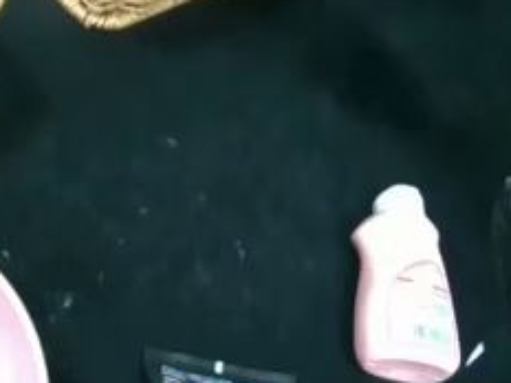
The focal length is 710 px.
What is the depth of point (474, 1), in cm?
57.3
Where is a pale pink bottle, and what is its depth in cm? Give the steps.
Location: (408, 331)
Opposite edges: (360, 286), (446, 284)
Size in the image = √((446 - 360)² + (286 - 284)²) = 86 px
Actual size ≈ 4.6 cm
Distance from the camera = focal length · actual size / size in the image = 710 · 4.6 / 86 = 38.0 cm
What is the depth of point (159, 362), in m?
0.325
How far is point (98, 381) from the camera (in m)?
0.312
